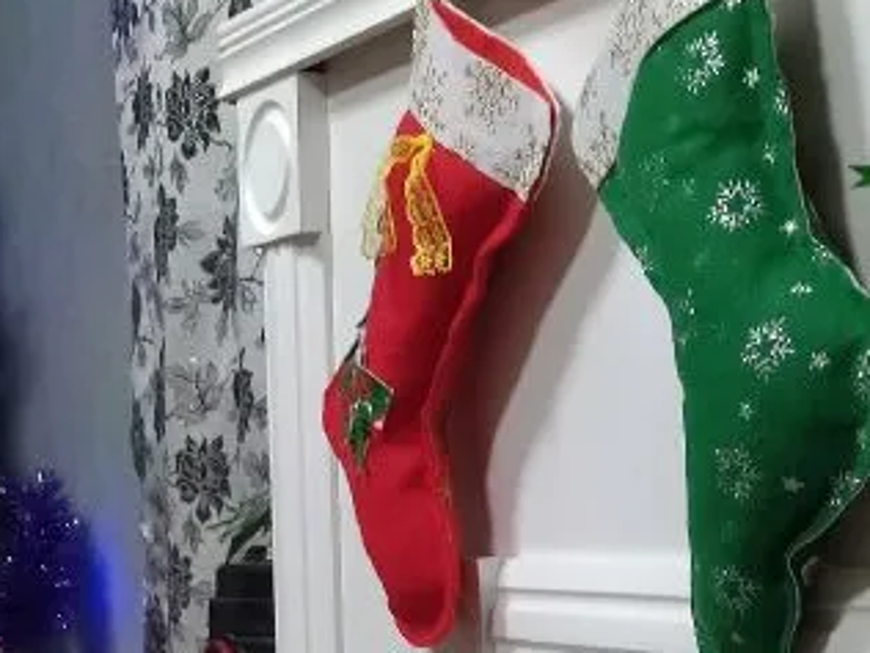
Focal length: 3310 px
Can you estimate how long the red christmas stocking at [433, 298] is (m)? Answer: ~0.34 m
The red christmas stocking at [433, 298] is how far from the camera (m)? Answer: ~1.85 m
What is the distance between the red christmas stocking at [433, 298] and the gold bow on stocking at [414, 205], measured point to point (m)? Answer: ~0.05 m
